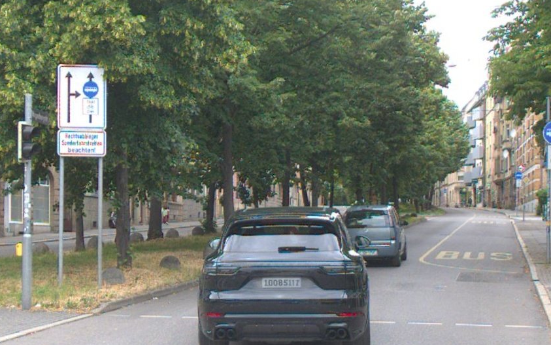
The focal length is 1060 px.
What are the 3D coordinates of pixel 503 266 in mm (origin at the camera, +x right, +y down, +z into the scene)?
(5988, 2379, 28292)

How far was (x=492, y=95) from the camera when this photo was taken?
106 ft

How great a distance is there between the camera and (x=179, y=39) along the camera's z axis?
20378mm

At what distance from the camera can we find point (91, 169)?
22.8 meters

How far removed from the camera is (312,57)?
28.6 metres

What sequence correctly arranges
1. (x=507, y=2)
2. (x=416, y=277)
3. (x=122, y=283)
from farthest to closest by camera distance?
(x=507, y=2) → (x=416, y=277) → (x=122, y=283)

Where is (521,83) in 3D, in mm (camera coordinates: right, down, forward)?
(7236, -2473, 31990)

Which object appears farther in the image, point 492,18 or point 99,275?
point 492,18

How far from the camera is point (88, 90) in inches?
758

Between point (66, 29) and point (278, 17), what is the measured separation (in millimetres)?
13119

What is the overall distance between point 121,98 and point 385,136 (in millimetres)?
23511

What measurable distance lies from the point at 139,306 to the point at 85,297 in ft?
3.06

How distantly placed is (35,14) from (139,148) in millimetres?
3319

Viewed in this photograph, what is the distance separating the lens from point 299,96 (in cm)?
2870

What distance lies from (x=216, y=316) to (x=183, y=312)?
234 inches

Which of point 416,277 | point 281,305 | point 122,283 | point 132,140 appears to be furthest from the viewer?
point 416,277

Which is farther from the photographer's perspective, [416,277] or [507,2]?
[507,2]

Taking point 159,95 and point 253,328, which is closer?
point 253,328

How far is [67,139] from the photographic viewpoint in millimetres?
19100

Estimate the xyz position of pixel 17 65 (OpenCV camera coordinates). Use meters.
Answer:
(-4.79, -1.90, 19.39)

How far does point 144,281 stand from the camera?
69.2 feet

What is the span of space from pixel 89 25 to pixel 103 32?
294mm

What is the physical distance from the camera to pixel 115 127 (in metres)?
20.9
